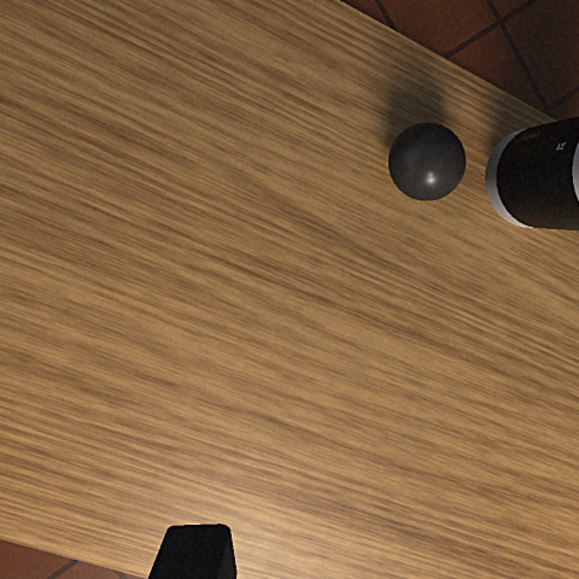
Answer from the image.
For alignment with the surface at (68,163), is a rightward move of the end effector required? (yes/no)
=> No
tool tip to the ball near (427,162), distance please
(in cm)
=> 25.8 centimeters.
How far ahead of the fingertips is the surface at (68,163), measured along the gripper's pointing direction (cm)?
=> Still 25.2 centimeters.
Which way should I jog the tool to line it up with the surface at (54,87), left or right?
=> Left, no doubt.
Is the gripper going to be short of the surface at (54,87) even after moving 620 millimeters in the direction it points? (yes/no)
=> No
